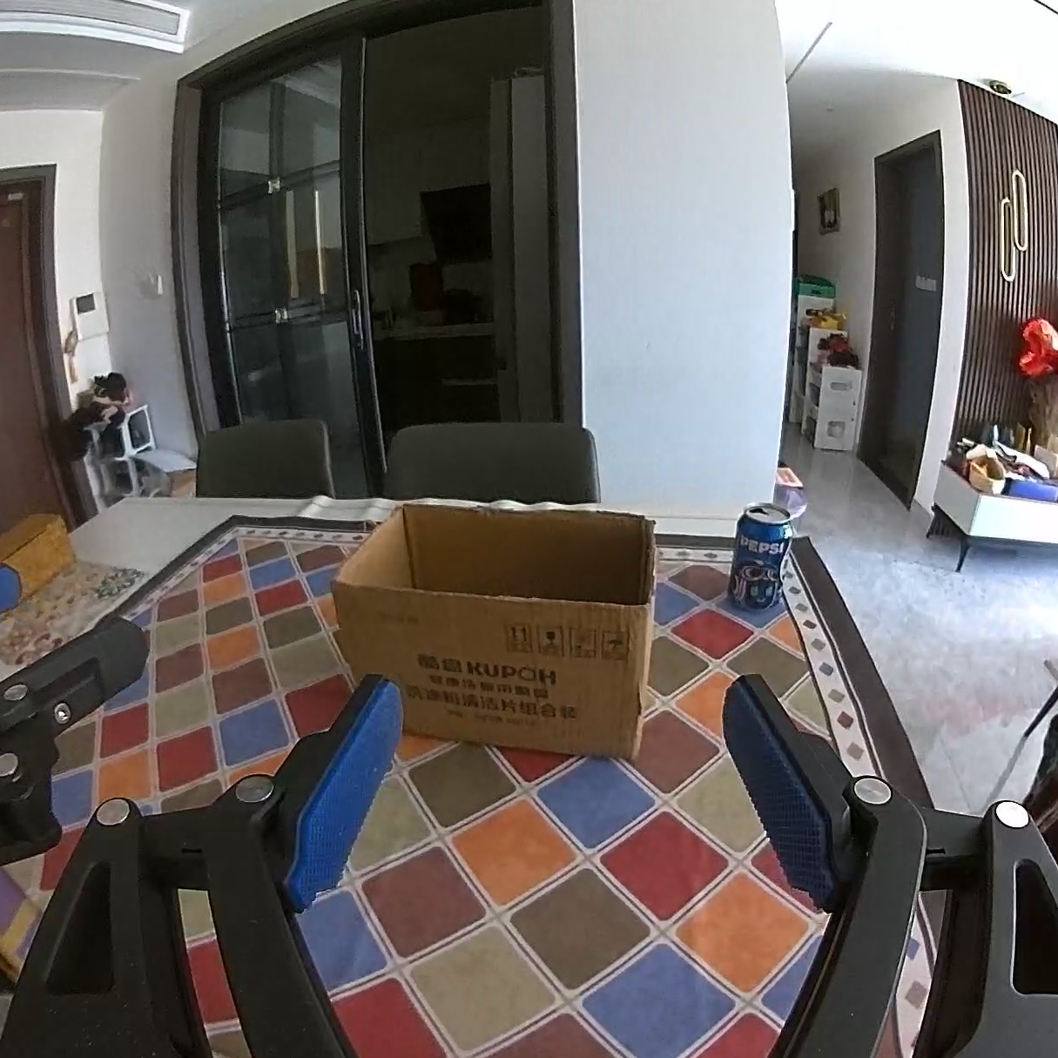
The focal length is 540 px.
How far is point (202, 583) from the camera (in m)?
0.633
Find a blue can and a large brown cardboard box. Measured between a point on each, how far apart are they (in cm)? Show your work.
Blue can: pixel (764, 529), depth ≈ 52.1 cm
Large brown cardboard box: pixel (508, 623), depth ≈ 34.0 cm
Gap in the image plane ≈ 24.8 cm
Depth gap = 52.1 - 34.0 = 18.1 cm
Total distance = √(gap in the image plane² + depth gap²) = √(24.8² + 18.1²) = 30.7 cm
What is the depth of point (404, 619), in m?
0.353
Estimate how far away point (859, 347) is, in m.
3.051
